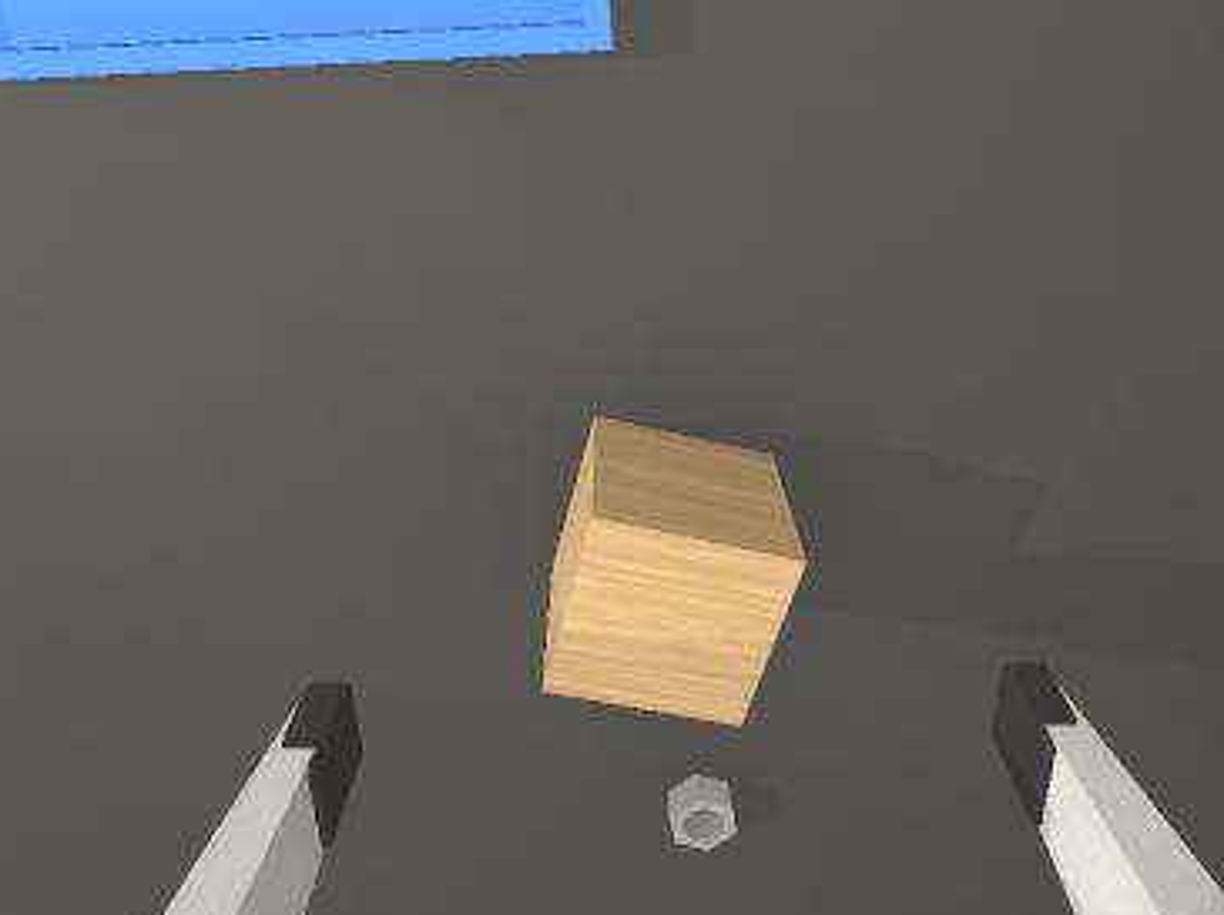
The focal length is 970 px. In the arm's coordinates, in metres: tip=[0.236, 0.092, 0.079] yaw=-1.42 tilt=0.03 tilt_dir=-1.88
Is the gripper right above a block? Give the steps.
Block: at (669, 574)
Going straight down, the gripper lands at: (671, 635)
Gap right in the image ≈ 0.000 m
Gap up in the image ≈ 0.014 m
Image right, in the arm's axes = (cos(yaw), sin(yaw)) = (cos(-1.42), sin(-1.42)) = (0.150, -0.989)
Image up, in the arm's axes = (-sin(yaw), cos(yaw)) = (0.989, 0.150)
Move = gap right * image right + gap up * image up = 0.000 * (0.150, -0.989) + 0.014 * (0.989, 0.150) = (0.014, 0.002) m
New position = tip + move = (0.236, 0.092) + (0.014, 0.002) = (0.250, 0.094) m
Distance to move = sqrt(0.014^2 + 0.002^2) = 0.014 m
Lined up (within 0.02 m)? 0.014 < 0.02, so yes
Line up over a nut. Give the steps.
Nut: at (705, 822)
Going straight down, the gripper lands at: (671, 635)
Gap right in the image ≈ 0.010 m
Gap up in the image ≈ -0.093 m
Image right, in the arm's axes = (cos(yaw), sin(yaw)) = (cos(-1.42), sin(-1.42)) = (0.150, -0.989)
Image up, in the arm's axes = (-sin(yaw), cos(yaw)) = (0.989, 0.150)
Move = gap right * image right + gap up * image up = 0.010 * (0.150, -0.989) + (-0.093) * (0.989, 0.150) = (-0.090, -0.024) m
New position = tip + move = (0.236, 0.092) + (-0.090, -0.024) = (0.146, 0.068) m
Distance to move = sqrt((-0.090)^2 + (-0.024)^2) = 0.093 m
Lined up already (within 0.02 m)? 0.093 >= 0.02, so no
